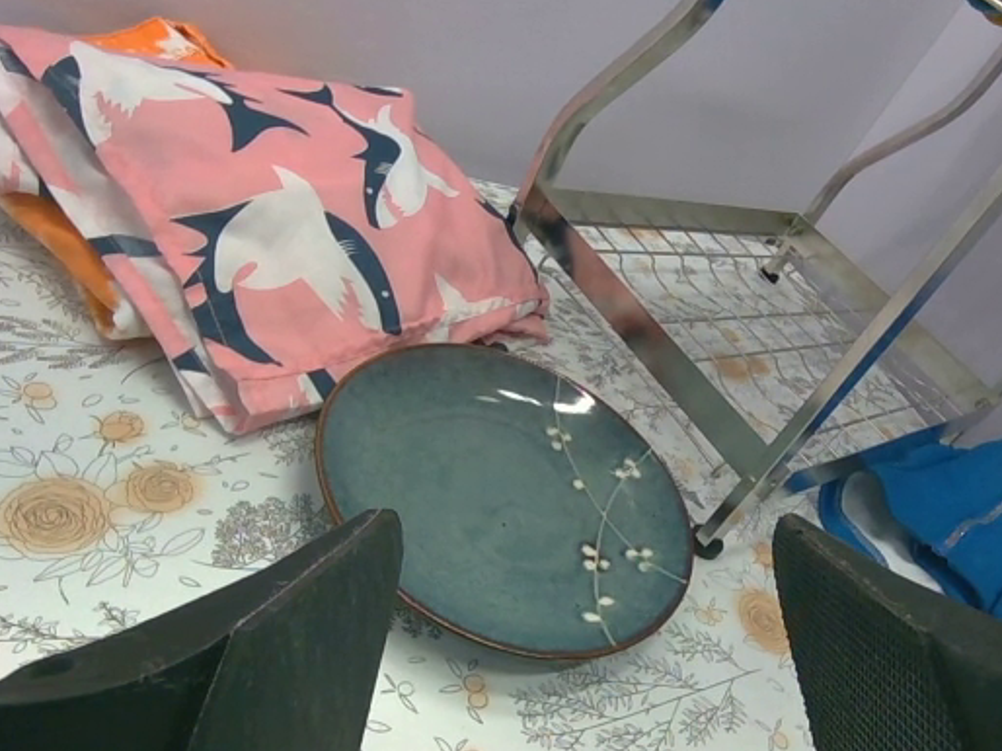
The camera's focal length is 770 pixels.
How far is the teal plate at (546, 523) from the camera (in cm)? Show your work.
True span ≈ 20.5 cm
Edges: (319, 423), (687, 580)
Span in pixels = √((687 - 319)² + (580 - 423)²) = 400 px
Distance = focal length · true span / span in pixels = 770 · 20.5 / 400 = 39.5 cm
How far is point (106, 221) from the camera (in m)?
0.377
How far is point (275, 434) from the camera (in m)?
0.388
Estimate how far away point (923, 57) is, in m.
0.844
